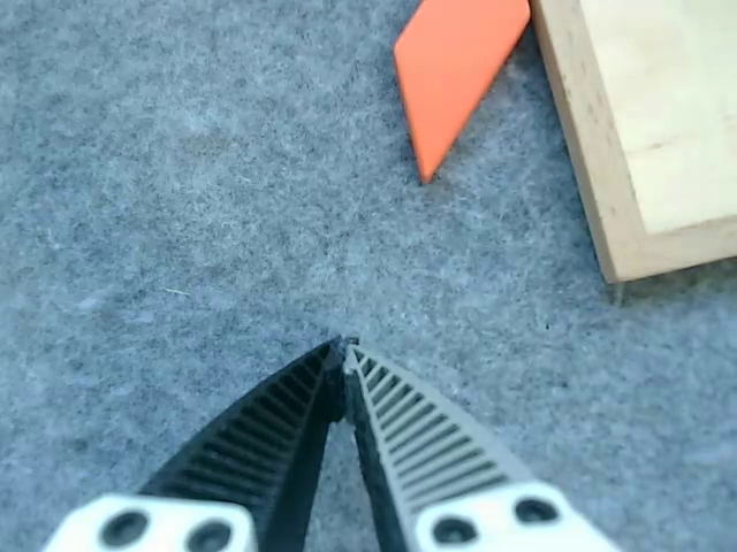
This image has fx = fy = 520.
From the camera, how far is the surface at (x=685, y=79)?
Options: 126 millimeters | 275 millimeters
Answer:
126 millimeters
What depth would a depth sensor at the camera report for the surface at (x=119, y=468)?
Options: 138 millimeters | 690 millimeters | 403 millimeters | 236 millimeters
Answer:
138 millimeters
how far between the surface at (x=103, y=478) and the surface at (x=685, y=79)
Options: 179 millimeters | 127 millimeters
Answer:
179 millimeters
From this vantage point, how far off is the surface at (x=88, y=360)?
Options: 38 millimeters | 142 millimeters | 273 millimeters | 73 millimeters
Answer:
142 millimeters
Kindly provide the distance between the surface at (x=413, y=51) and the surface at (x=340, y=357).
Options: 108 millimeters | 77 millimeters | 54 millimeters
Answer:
77 millimeters
